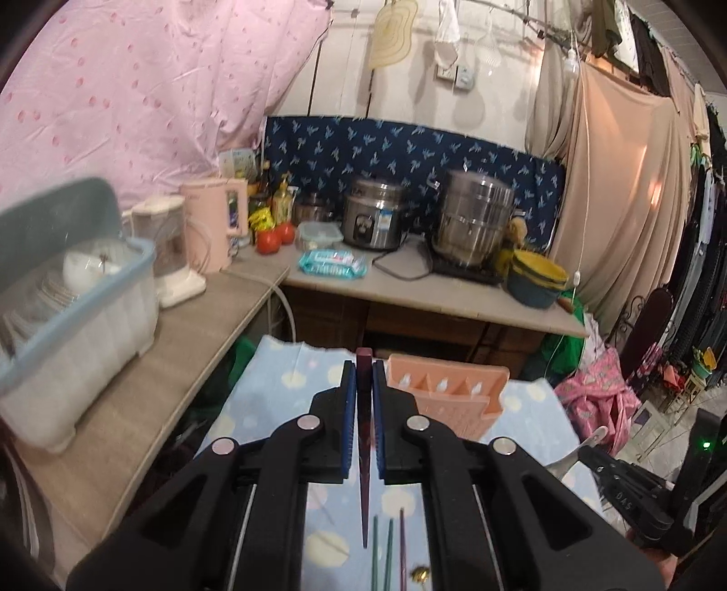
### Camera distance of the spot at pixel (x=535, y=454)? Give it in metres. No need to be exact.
about 0.38 metres

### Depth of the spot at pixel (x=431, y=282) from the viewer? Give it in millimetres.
about 900 millimetres

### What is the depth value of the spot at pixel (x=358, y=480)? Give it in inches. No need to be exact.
about 13 inches

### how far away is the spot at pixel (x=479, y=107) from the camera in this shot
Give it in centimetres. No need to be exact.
about 105 centimetres

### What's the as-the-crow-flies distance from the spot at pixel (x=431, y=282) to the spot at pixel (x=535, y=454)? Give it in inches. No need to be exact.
about 25 inches

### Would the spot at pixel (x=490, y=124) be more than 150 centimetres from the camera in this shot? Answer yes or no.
no

